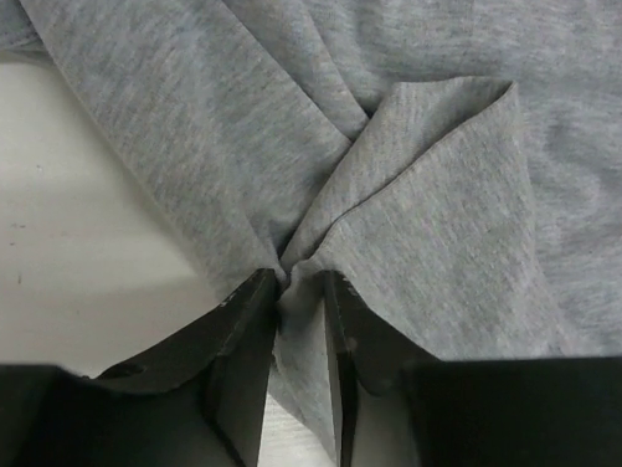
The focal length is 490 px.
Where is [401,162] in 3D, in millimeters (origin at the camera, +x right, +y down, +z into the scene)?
(30, -24, 162)

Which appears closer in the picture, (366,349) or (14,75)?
(366,349)

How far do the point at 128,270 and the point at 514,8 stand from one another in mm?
158

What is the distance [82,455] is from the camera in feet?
0.142

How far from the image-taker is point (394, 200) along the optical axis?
0.159 metres

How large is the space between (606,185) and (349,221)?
0.119 meters

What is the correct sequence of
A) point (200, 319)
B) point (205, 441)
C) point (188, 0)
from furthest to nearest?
point (188, 0) → point (200, 319) → point (205, 441)

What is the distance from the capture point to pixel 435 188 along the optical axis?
16.3cm

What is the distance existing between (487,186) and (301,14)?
8.4 centimetres

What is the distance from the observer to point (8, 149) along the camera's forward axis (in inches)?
5.67

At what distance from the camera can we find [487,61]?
0.166m

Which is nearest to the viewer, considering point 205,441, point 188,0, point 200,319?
point 205,441

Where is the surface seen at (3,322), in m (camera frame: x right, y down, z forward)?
(-0.096, 0.028, 0.150)

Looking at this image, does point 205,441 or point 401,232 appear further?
point 401,232

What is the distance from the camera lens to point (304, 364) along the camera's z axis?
0.521ft

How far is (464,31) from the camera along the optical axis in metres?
0.160

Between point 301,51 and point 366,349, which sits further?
point 301,51

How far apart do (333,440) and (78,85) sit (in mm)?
139

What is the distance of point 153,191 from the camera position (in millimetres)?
145

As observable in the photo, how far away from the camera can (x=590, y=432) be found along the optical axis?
31 mm

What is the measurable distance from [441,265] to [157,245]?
96 millimetres

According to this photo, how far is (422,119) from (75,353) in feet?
0.454

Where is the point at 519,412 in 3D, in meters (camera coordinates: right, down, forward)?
(0.014, 0.012, 0.032)
